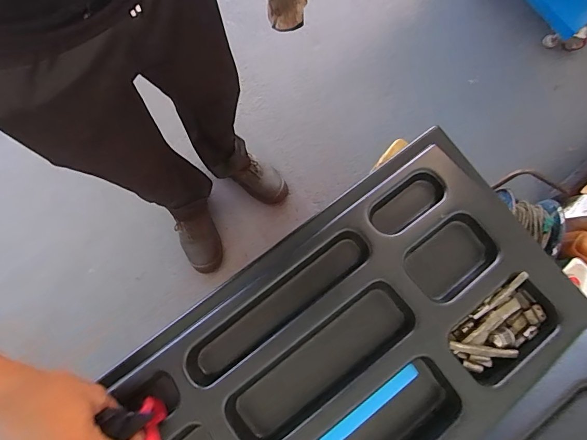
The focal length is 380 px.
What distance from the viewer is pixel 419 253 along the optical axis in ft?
1.626

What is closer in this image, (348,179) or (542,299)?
(542,299)

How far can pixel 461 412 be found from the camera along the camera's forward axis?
14.89 inches

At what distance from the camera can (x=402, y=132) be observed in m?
1.319

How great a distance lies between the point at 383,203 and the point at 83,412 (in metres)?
0.398

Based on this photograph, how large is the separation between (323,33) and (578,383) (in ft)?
4.433

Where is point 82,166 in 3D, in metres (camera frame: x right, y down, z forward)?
(-0.357, -0.091, 0.662)

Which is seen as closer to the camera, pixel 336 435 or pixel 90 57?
pixel 336 435

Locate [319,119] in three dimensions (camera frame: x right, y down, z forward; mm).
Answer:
(96, -357, 1329)

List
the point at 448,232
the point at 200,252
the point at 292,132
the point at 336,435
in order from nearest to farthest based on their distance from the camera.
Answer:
the point at 336,435
the point at 448,232
the point at 200,252
the point at 292,132

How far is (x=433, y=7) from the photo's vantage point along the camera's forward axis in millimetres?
1379

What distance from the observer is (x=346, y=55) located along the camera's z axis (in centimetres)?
140.8

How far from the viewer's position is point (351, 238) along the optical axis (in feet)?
1.505

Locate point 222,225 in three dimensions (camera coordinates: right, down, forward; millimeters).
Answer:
(-224, 17, 1220)

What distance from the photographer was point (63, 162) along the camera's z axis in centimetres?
62.4

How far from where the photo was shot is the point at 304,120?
1.321 m

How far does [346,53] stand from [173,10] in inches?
39.82

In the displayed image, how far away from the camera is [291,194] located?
48.39 inches

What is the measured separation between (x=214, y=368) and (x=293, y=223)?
796mm

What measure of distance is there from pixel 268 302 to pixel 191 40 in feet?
1.417

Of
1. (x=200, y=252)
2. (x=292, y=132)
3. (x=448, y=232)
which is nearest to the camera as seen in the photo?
(x=448, y=232)

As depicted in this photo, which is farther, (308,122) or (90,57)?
(308,122)

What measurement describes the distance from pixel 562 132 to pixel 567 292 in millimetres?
1169
